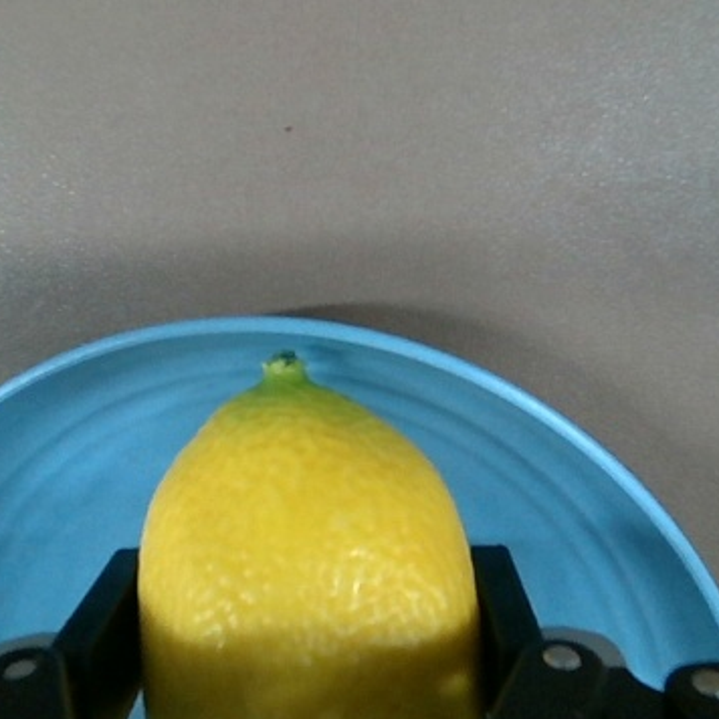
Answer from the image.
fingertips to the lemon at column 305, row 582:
0.050 metres
